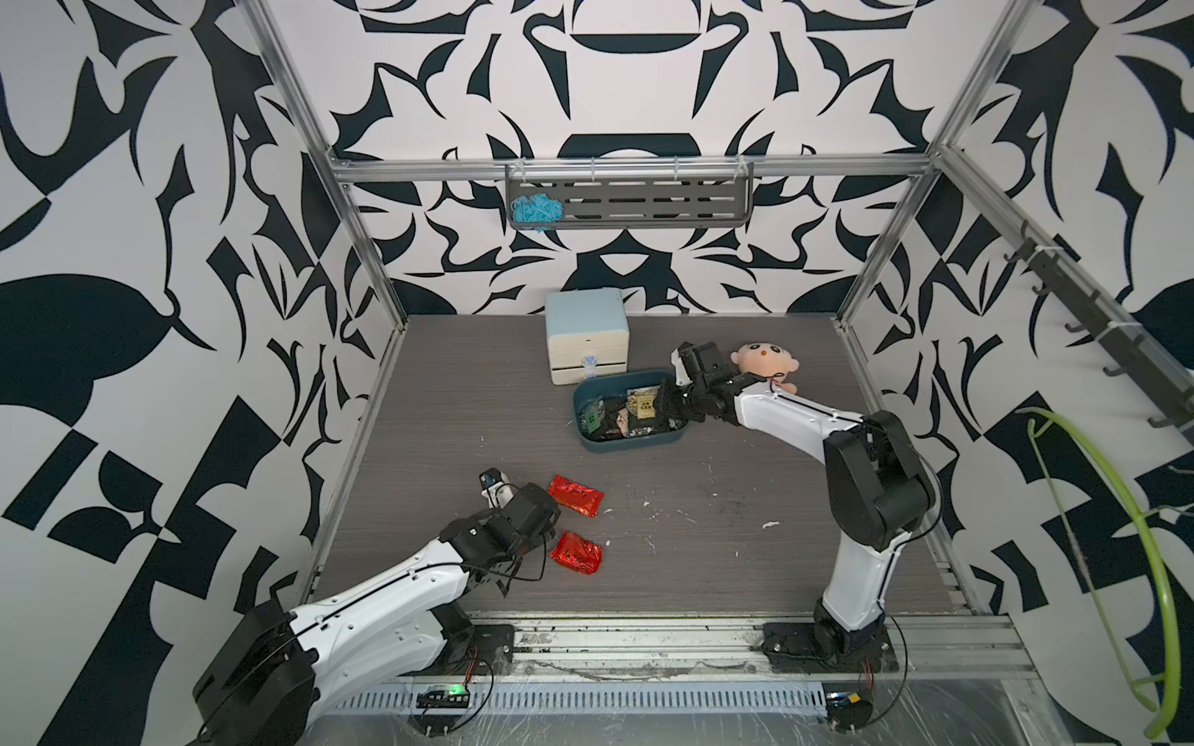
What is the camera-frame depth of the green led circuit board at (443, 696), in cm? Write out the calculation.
Edges: (416, 696), (470, 696)
Physical size ≈ 8.3 cm
Apparent size = 470 - 416 = 54 px
Focal length ≈ 470 px
Distance from the camera = focal length · physical size / apparent size = 470 · 8.3 / 54 = 72.2 cm
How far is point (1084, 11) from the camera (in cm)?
65.9
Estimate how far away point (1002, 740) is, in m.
0.693
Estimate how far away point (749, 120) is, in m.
0.888
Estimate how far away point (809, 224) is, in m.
1.064
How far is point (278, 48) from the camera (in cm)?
77.3
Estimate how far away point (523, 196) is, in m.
0.941
